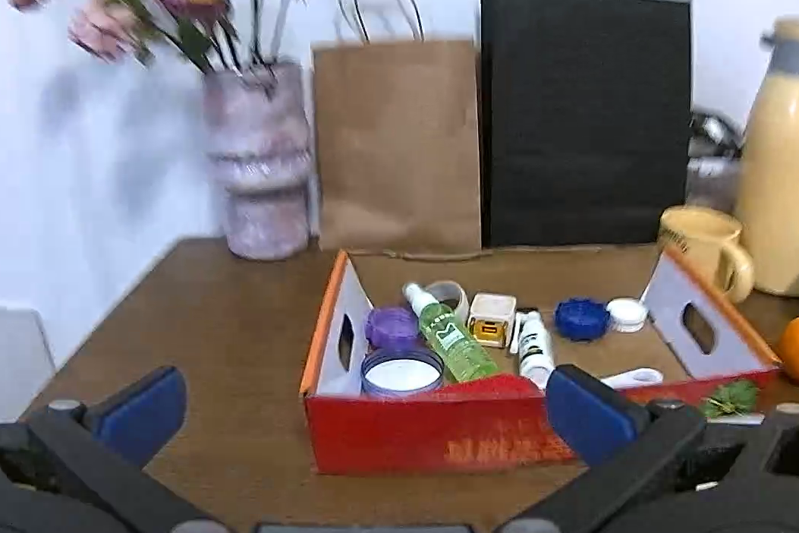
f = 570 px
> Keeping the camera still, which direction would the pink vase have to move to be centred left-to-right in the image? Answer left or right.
right
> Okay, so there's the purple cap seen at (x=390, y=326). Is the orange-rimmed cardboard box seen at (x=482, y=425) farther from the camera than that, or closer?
closer
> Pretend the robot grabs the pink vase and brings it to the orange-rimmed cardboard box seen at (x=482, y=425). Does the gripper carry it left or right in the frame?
right
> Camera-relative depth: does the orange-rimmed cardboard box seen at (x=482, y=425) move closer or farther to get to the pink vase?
farther
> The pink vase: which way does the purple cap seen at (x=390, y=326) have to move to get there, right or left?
left
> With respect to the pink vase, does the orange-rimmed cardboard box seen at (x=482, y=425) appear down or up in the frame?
down
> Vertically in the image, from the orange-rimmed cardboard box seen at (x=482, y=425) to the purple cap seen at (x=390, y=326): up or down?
up
